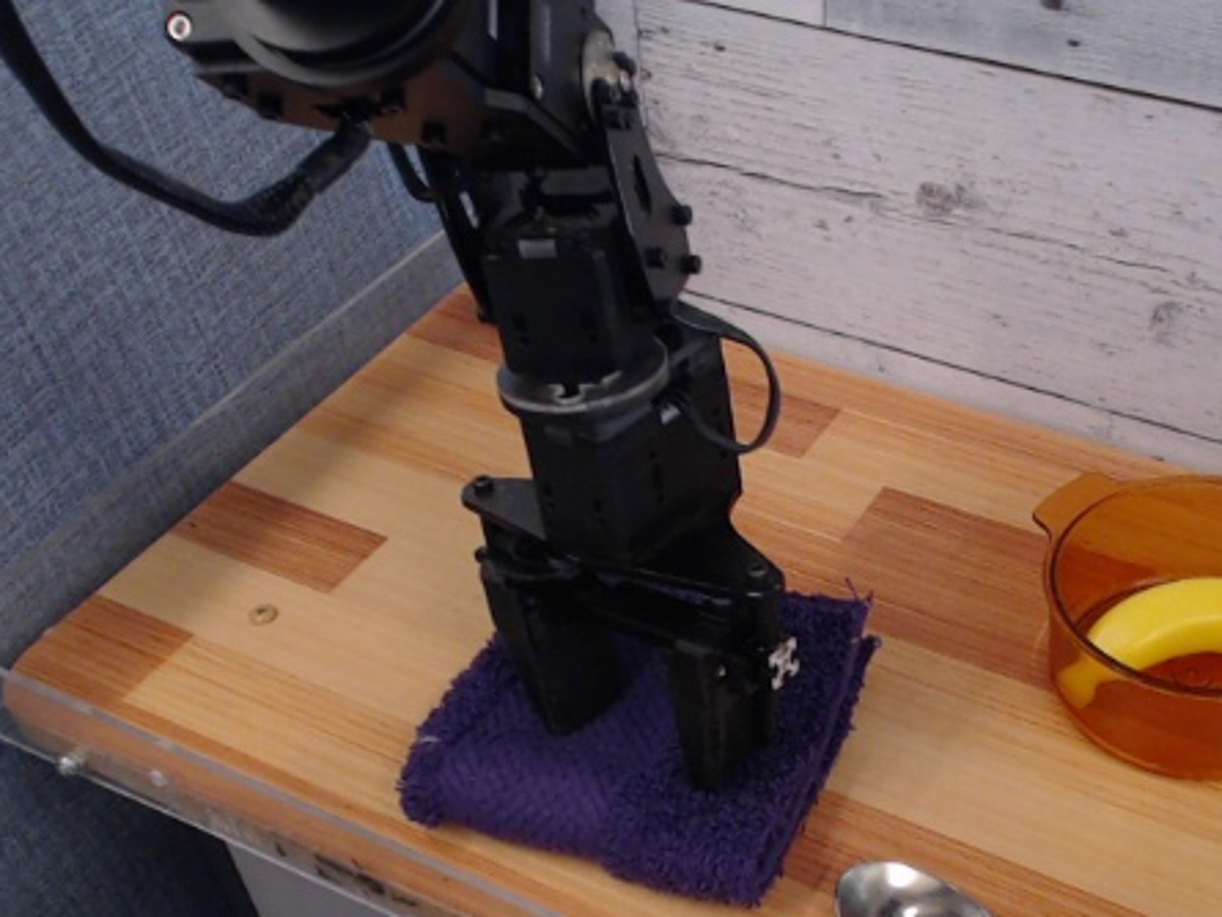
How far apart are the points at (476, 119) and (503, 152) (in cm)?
1.9
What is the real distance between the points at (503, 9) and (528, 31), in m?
0.007
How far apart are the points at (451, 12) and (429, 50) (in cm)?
0.8
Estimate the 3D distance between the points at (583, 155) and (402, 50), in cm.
6.9
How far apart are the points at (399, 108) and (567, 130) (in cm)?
3.4
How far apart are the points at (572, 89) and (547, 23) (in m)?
0.01
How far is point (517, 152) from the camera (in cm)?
33.7
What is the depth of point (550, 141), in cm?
33.0
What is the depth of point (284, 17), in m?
0.27
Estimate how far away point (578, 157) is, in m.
0.34
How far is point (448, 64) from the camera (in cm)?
29.1
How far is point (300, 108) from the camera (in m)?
0.31
